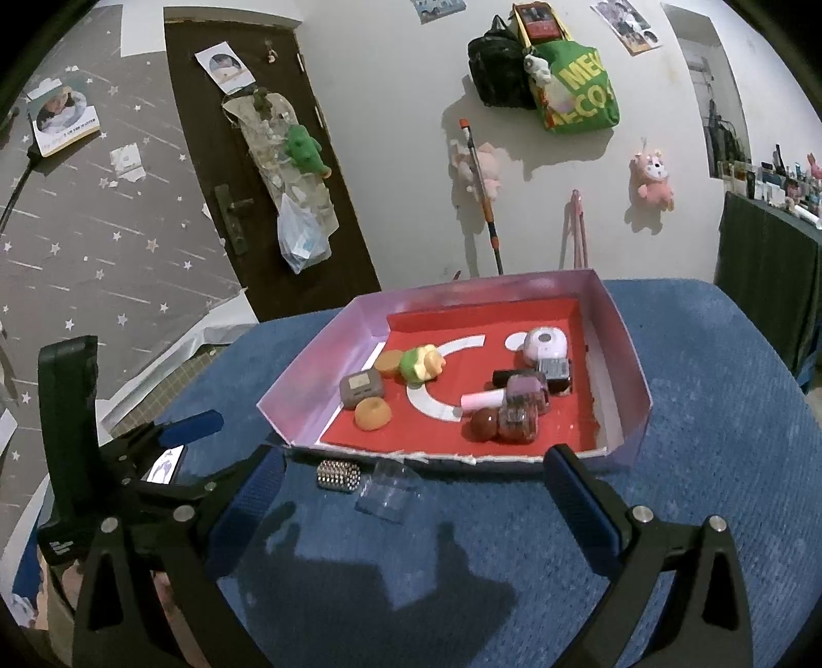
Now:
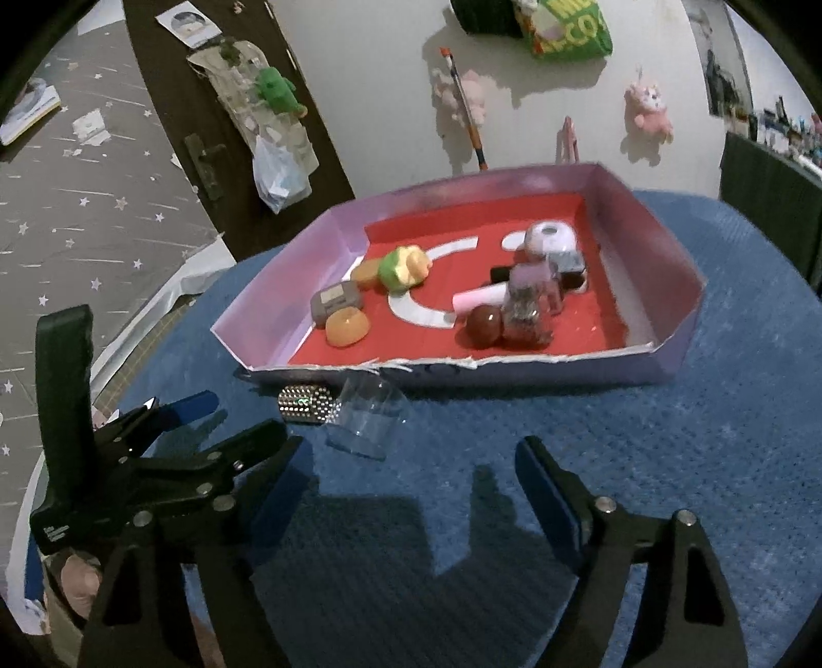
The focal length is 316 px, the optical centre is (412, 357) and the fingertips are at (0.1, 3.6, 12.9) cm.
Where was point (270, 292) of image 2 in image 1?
[305, 373]
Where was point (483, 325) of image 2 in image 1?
[484, 424]
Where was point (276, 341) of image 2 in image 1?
[307, 413]
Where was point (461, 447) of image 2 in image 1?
[461, 517]
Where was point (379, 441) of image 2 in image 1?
[399, 509]
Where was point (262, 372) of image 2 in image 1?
[302, 448]
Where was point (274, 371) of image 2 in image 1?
[314, 449]
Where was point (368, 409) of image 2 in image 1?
[391, 484]
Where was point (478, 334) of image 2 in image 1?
[479, 432]
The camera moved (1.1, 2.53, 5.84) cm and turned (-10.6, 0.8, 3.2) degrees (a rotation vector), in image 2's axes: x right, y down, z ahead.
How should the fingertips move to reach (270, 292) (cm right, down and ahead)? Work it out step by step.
Same point in image 1: (305, 373)
Lens distortion: too large to triangulate
Estimated depth ≈ 27.3 cm
Right of the camera ≈ -13.4 cm
Down from the camera ≈ -6.2 cm
Offset = (right, down, depth) − fingertips = (-13.4, -6.2, 27.3) − (0.1, 3.6, 12.9) = (-13.5, -9.8, 14.4) cm
Is that point where the fingertips would close? no
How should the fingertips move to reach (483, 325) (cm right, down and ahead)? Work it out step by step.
Same point in image 1: (484, 424)
Lens distortion: too large to triangulate
Estimated depth ≈ 19.3 cm
Right of the camera ≈ 4.5 cm
Down from the camera ≈ -2.0 cm
Offset = (right, down, depth) − fingertips = (4.5, -2.0, 19.3) − (0.1, 3.6, 12.9) = (4.4, -5.6, 6.4) cm
Is that point where the fingertips would close? no
